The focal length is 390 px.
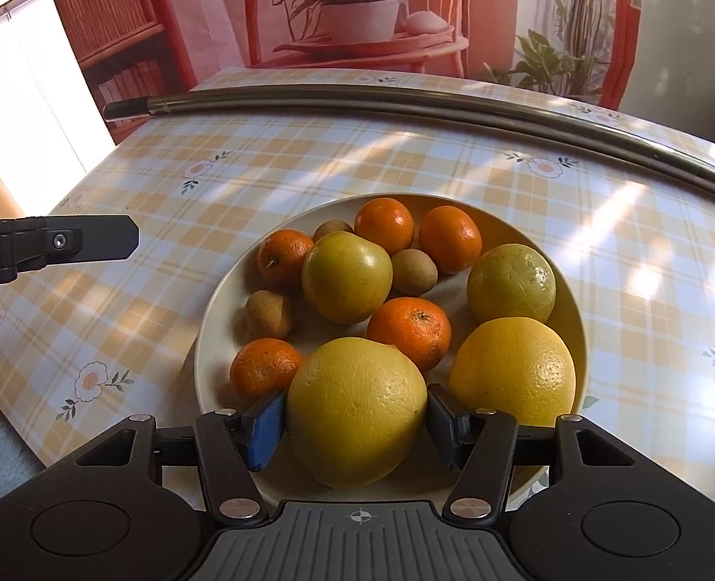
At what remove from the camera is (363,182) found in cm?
30.0

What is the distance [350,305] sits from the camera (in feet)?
0.614

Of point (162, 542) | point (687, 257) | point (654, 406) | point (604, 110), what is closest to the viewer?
point (162, 542)

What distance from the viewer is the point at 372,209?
21.9 cm

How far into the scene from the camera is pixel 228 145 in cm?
37.0

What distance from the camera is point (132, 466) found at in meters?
0.061

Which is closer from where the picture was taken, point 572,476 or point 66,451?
point 572,476

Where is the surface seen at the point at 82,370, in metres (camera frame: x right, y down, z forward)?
(-0.189, 0.053, 0.217)

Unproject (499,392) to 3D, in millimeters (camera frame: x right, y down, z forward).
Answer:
(52, 37, 134)

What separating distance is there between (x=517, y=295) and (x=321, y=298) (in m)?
0.094

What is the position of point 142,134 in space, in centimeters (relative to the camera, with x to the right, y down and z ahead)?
(-28.5, -21.0, 43.6)

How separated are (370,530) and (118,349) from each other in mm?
237

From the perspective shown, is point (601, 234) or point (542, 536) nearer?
point (542, 536)

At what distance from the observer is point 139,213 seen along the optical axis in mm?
317

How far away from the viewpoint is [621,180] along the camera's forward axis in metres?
0.280

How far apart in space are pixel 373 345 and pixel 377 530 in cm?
7.6

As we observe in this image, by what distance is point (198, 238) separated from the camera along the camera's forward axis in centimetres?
28.2

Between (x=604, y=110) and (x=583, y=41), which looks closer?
(x=604, y=110)

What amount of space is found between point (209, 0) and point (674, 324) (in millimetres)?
743

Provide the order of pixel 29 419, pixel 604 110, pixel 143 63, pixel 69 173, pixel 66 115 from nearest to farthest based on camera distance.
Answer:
pixel 29 419 < pixel 604 110 < pixel 143 63 < pixel 66 115 < pixel 69 173

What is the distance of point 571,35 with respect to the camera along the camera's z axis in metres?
0.639

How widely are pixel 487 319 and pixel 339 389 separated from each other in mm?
101
